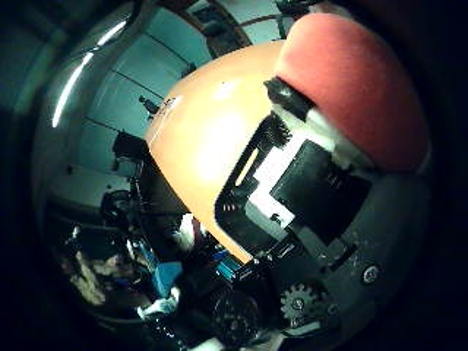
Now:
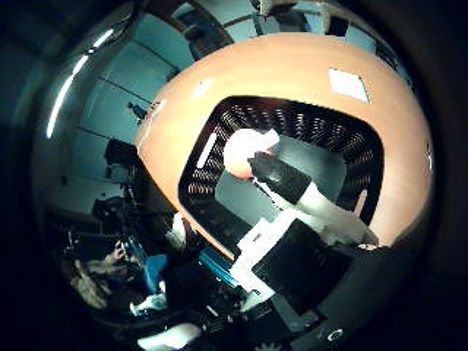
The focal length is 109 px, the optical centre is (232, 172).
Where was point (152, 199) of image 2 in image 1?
[161, 197]
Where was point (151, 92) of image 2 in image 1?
[164, 88]
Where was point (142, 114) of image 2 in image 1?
[154, 109]
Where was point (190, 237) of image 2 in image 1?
[199, 239]
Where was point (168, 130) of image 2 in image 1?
[186, 131]
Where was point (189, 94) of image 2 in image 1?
[209, 93]
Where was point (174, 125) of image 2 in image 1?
[193, 125]
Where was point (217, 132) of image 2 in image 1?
[257, 146]
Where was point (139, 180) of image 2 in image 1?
[147, 176]
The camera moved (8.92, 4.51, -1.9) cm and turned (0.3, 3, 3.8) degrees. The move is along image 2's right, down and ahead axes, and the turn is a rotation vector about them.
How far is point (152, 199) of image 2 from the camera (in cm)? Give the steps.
In image 1: (161, 197)
Lens distortion: too large to triangulate
Depth by eye ≈ 242.6 cm
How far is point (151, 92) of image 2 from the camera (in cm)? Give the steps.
In image 1: (164, 88)
Lens distortion: too large to triangulate
Depth by eye ≈ 345.6 cm
